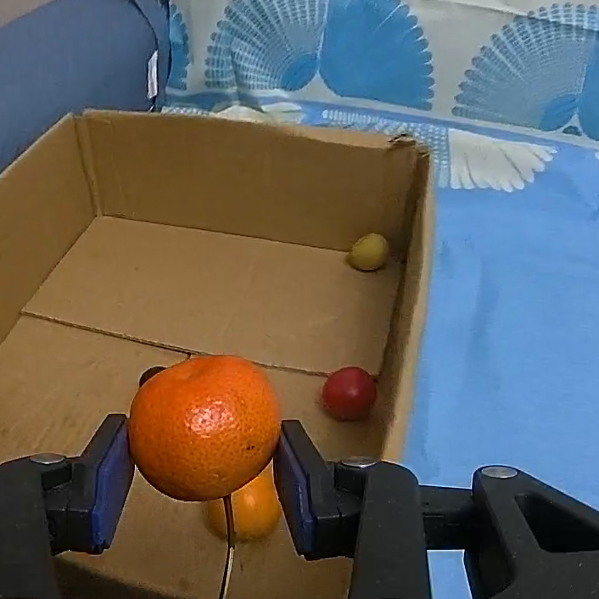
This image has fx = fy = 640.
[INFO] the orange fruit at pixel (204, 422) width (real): 32mm
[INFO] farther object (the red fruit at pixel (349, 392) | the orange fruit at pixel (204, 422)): The red fruit
